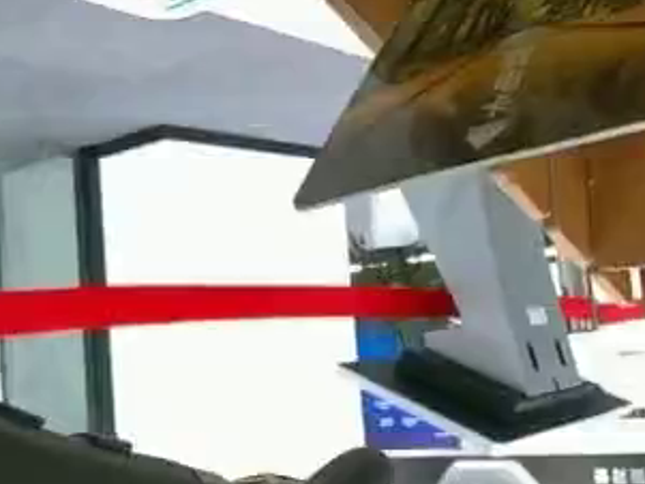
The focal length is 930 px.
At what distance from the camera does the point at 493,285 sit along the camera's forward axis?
4.738 feet

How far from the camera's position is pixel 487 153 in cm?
9.8

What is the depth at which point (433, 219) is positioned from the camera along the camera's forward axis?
5.017 feet

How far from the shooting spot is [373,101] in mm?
119

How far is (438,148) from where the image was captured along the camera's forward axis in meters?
0.103

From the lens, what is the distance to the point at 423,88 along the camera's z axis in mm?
114

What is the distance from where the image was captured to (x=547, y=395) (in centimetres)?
142.2

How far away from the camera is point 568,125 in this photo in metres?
0.094

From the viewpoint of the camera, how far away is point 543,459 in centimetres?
760.3
